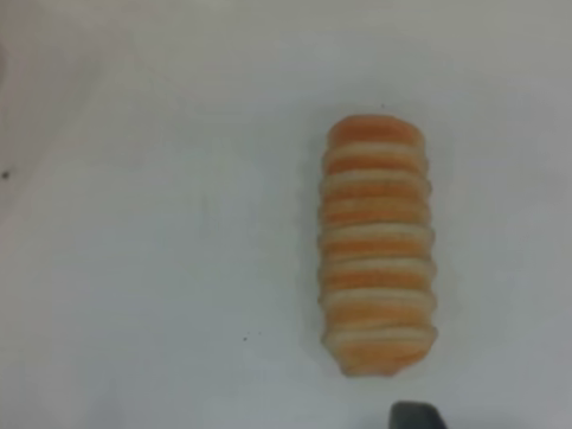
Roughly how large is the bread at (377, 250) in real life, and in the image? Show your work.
Real size ≈ 14.1 cm
Opposite edges: (377, 115), (377, 373)
Size in pixels = 373 - 115 = 258 px
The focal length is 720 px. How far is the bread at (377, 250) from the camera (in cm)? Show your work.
Depth = focal length * real size / size in pixels = 720 * 14.1 / 258 = 39.3 cm
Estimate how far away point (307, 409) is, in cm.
39.8
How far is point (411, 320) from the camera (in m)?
0.367
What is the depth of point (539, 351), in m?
0.399
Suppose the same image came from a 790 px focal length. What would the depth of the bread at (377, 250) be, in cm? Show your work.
Depth = focal length * real size / size in pixels = 790 * 14.1 / 258 = 43.2 cm
